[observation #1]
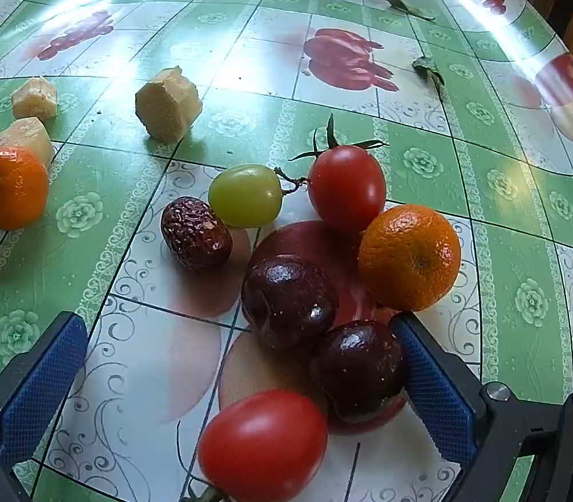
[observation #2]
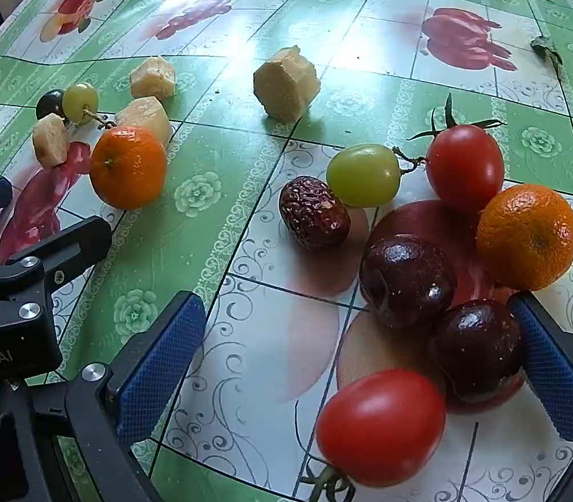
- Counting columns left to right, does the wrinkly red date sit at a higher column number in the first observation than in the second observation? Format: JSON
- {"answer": "no"}
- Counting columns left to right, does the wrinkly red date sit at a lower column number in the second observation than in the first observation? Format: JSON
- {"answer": "no"}
